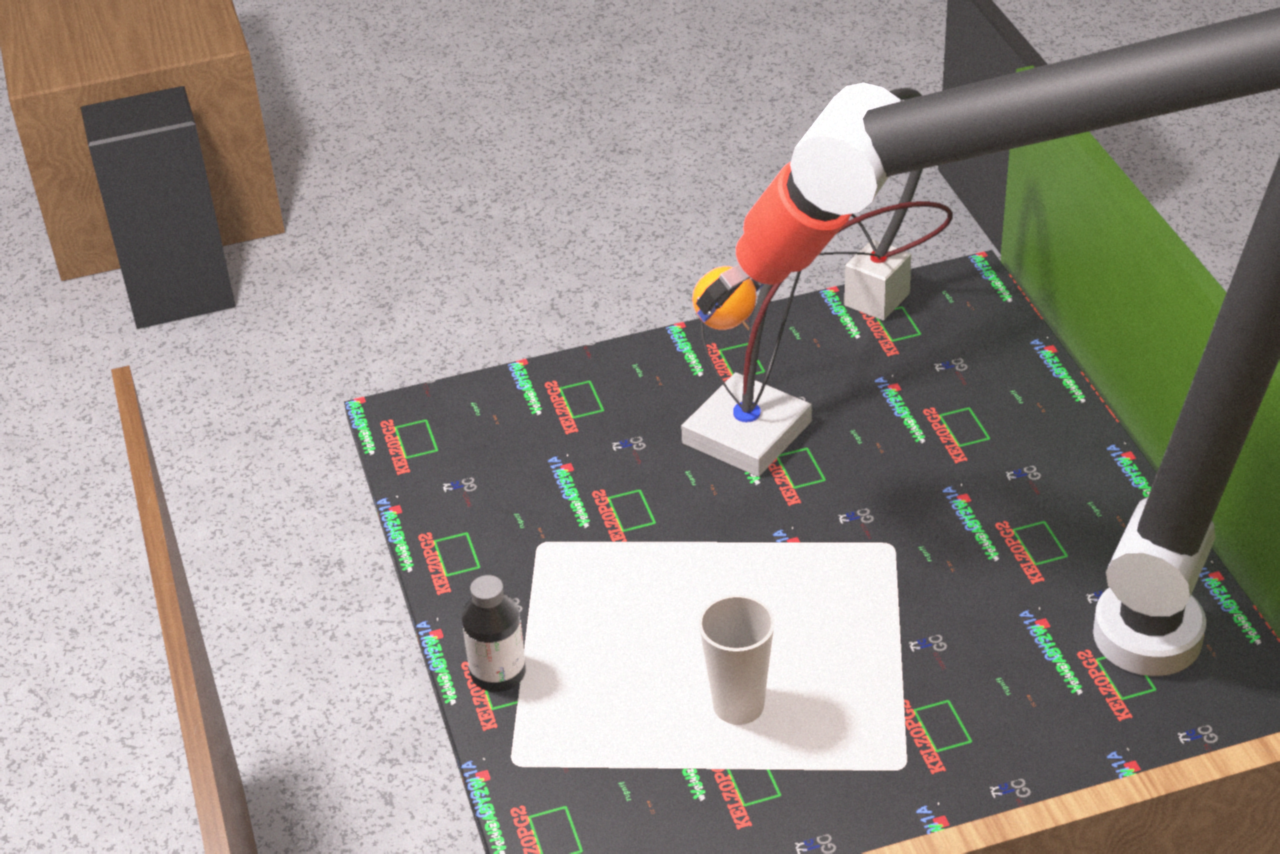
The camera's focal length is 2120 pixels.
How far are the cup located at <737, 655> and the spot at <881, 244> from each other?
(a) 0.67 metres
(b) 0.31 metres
(a)
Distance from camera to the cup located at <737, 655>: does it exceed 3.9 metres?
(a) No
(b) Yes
(a)
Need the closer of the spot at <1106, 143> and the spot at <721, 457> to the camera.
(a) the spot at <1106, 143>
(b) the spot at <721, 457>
(b)
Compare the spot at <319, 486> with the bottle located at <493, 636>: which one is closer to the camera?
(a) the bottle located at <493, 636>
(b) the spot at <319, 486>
(a)
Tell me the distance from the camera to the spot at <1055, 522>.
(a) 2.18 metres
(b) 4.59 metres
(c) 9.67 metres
(a)
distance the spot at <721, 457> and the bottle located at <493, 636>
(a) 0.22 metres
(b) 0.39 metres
(b)
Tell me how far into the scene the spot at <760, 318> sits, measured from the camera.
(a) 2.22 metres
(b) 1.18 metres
(a)
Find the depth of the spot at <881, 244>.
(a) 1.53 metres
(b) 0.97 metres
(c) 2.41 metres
(c)
